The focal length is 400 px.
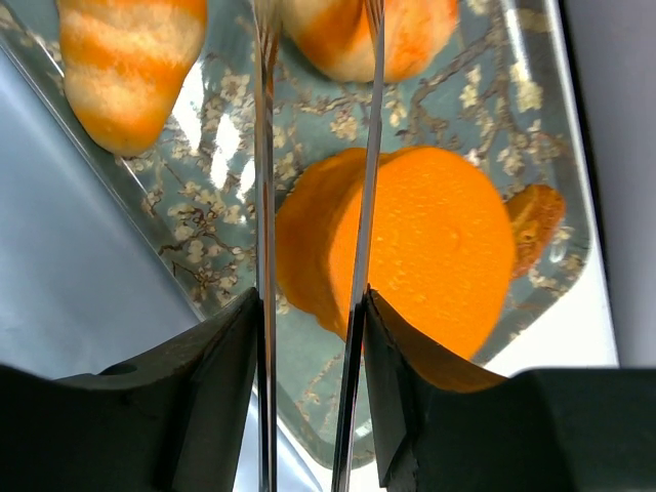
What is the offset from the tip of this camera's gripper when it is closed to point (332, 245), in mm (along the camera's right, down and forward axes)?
(8, -19, 22)

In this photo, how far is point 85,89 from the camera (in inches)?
6.71

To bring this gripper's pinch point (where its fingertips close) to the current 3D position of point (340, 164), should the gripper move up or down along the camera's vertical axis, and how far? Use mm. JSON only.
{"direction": "up", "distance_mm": 64}

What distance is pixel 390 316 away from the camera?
11.3cm

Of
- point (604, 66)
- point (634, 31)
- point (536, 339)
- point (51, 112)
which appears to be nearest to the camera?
point (51, 112)

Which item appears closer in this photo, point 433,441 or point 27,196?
point 433,441

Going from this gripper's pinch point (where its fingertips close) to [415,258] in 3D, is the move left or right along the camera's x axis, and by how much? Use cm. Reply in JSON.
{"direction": "right", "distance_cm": 4.8}

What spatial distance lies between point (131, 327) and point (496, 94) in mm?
292

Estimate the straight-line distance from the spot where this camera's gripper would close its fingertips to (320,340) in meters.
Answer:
0.14

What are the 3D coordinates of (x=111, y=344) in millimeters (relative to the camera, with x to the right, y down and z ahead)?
(-121, 52, 222)

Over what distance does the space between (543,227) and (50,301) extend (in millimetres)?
331

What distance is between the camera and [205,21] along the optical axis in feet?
0.61

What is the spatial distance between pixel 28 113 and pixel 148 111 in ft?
0.18

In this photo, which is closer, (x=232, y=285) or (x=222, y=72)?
(x=222, y=72)

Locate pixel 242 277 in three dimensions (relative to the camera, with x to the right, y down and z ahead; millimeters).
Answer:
(-53, 15, 246)

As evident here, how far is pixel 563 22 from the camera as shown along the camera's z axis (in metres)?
0.34

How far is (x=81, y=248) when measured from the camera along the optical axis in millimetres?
204

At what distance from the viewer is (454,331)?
0.21 metres

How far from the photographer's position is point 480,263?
208 millimetres

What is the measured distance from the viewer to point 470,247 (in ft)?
0.67

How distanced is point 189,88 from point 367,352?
0.17m

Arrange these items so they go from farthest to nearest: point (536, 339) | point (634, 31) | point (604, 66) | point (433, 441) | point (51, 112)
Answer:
point (536, 339) > point (604, 66) > point (634, 31) > point (51, 112) > point (433, 441)

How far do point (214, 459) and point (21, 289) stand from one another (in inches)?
6.83

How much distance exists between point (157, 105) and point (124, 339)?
0.423ft

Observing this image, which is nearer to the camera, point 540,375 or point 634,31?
point 540,375

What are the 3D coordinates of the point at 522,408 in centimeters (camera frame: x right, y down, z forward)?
(1.7, 1.4, 3.5)

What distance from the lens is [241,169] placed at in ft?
0.76
